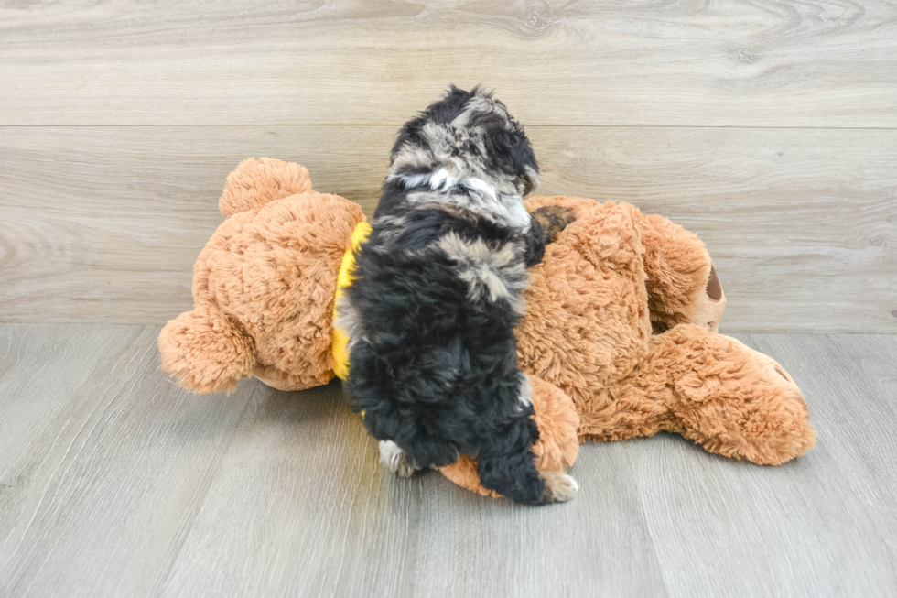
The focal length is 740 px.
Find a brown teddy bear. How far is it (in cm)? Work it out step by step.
Position in the image: (567, 337)
Edge pixels: (196, 268), (791, 378)
Span in the image = √((791 − 196)² + (378 − 268)²) = 605 px
Real span ≈ 46.4 cm
Distance from the camera = focal length × real span / span in the image = 740 × 46.4 / 605 = 56.8 cm
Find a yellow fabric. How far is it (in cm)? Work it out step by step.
Position in the image: (343, 285)
Edge pixels: (336, 375), (360, 222)
Span in the image = √((360 − 336)² + (375 − 222)²) = 155 px
Real span ≈ 11.7 cm
Distance from the camera = focal length × real span / span in the image = 740 × 11.7 / 155 = 55.9 cm
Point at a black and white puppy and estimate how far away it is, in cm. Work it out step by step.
Position in the image: (451, 299)
Edge pixels: (448, 463), (451, 90)
Span in the image = √((451 − 448)² + (463 − 90)²) = 373 px
Real span ≈ 24.7 cm
Distance from the camera = focal length × real span / span in the image = 740 × 24.7 / 373 = 49.0 cm
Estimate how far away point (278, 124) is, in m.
0.658
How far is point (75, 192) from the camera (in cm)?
70.0
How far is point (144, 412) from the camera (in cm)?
64.2
